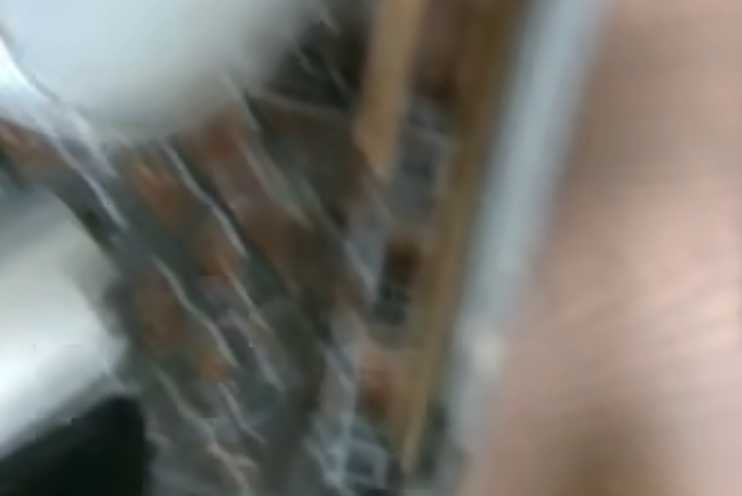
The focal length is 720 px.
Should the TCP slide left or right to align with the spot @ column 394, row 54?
left
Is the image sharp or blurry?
Blurry
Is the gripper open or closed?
It's not possible to tell from this photo whether the gripper is open or closed.
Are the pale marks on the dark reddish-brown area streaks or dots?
Streaks
